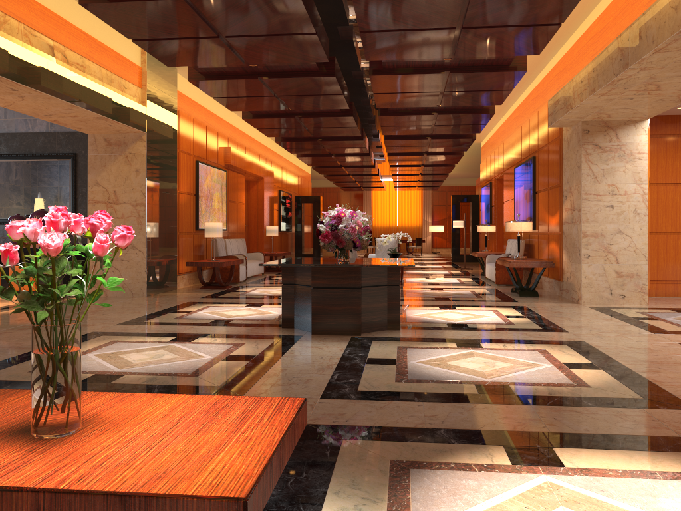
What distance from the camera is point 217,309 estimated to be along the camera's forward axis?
322 inches

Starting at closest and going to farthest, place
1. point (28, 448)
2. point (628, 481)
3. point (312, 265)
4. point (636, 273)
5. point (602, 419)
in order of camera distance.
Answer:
point (28, 448)
point (628, 481)
point (602, 419)
point (312, 265)
point (636, 273)

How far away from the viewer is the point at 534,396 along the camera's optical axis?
3831mm

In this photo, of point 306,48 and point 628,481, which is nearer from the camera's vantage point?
point 628,481

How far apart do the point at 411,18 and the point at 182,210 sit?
6916 mm

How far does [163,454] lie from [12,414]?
616 millimetres

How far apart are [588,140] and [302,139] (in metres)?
7.22

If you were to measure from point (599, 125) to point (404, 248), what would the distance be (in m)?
24.9

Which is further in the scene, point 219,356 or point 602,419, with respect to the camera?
point 219,356

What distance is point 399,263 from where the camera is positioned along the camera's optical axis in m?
6.09

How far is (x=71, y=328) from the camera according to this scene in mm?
1520

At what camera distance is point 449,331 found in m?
6.35

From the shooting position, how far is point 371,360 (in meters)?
4.92

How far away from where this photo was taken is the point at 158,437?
1.51 metres

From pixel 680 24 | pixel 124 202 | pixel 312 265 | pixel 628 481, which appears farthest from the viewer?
pixel 124 202

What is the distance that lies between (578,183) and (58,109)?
7.54m

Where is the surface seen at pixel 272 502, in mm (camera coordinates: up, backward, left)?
(-1062, -2318, 266)

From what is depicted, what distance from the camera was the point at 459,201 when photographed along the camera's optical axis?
21.8 meters

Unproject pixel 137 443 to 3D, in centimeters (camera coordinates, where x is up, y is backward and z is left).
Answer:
(-53, -146, 50)

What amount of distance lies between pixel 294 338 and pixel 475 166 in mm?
22878

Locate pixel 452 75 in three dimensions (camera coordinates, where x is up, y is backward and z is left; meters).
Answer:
(2.20, -8.29, -1.58)

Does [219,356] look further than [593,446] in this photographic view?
Yes

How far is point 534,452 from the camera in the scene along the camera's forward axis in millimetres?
2849
